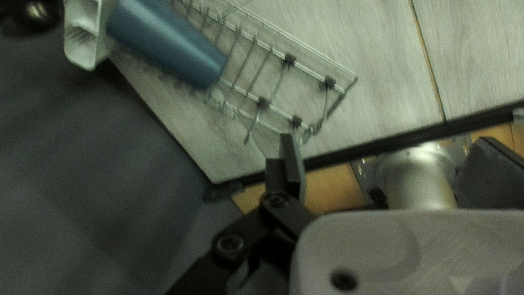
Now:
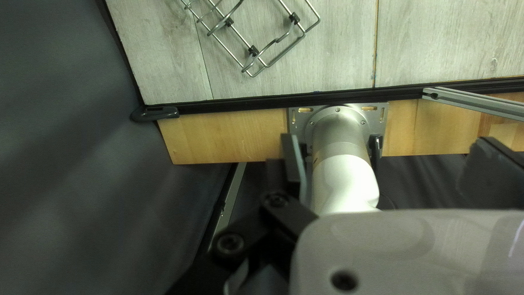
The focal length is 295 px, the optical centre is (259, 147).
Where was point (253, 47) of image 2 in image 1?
[295, 116]
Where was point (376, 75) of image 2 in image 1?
[444, 107]
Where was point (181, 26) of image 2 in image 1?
[222, 115]
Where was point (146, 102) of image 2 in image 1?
[213, 182]
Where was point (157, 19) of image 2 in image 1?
[200, 115]
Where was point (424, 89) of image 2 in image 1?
[514, 111]
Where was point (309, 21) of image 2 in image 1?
[346, 78]
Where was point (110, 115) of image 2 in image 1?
[186, 210]
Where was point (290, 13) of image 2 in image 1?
[323, 78]
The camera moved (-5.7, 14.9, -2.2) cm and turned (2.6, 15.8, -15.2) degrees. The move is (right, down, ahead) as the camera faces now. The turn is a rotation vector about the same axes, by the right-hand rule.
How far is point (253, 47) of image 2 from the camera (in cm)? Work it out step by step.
Match in image 1: (295, 116)
Lens distortion: small
With the camera's turn undone = (295, 116) rotated by (-2.6, -15.8, 15.2) degrees = (219, 129)
Disparity in y = 129 - 47 = 82 px
Pixels from centre = 129 - 147 = -18 px
Depth = (focal length * move down - pixels from centre * move ahead) / disparity = (295 * 14.9 - (-18) * (-2.2)) / 82 = (4395.5 - 39.6) / 82 = 4355.9 / 82 = 53.1 cm
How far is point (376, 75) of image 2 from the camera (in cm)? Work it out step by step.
Match in image 1: (444, 107)
Lens distortion: small
With the camera's turn undone = (444, 107) rotated by (-2.6, -15.8, 15.2) degrees = (347, 158)
Disparity in y = 158 - 75 = 83 px
Pixels from centre = 158 - 147 = 11 px
Depth = (focal length * move down - pixels from centre * move ahead) / disparity = (295 * 14.9 - 11 * (-2.2)) / 83 = (4395.5 - (-24.2)) / 83 = 4419.7 / 83 = 53.2 cm
